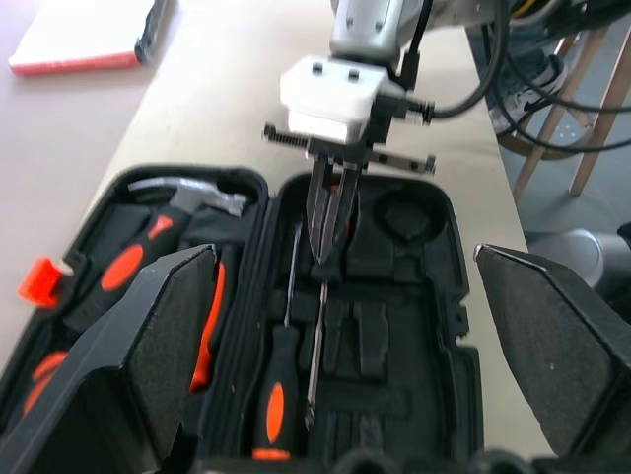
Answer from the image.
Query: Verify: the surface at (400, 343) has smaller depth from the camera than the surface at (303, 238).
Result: yes
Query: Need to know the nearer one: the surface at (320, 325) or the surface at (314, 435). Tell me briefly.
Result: The closer one is the surface at (314, 435).
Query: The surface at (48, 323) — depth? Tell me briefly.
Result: Roughly 24.0cm from the viewpoint.
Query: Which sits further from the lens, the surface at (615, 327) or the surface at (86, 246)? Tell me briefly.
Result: My answer is the surface at (86, 246).
